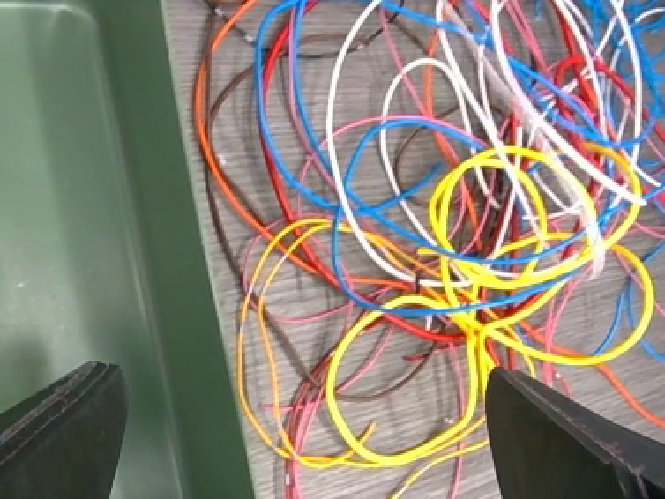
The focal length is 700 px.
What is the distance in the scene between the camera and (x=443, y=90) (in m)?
0.299

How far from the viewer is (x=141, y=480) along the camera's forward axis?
224 millimetres

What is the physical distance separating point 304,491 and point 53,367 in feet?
0.334

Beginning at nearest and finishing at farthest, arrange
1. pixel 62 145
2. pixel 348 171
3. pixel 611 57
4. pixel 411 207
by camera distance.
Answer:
1. pixel 62 145
2. pixel 348 171
3. pixel 411 207
4. pixel 611 57

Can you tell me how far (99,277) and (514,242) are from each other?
169 mm

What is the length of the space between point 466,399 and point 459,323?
0.039 metres

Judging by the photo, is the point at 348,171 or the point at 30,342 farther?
the point at 348,171

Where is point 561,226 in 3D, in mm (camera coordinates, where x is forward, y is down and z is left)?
(327, -10, -107)

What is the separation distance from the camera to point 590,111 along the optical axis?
0.324 meters

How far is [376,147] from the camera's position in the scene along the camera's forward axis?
0.922 ft

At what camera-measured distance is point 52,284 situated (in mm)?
216

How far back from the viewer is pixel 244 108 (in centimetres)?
25.5

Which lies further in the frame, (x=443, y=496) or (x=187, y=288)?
(x=443, y=496)

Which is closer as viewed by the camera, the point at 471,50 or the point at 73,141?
the point at 73,141

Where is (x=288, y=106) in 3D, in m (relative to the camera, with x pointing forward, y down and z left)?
(0.263, -0.053, 0.017)

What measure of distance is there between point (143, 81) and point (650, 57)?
28.0 cm

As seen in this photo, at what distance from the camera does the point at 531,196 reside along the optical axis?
0.292m

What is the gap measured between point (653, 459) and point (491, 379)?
56 millimetres

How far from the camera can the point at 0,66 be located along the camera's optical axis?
8.44 inches

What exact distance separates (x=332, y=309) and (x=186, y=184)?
0.312 ft

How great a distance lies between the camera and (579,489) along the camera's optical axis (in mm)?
97

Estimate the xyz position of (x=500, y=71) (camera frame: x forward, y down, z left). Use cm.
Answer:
(31.0, -7.8, -7.3)

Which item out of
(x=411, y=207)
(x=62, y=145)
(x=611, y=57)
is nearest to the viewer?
(x=62, y=145)
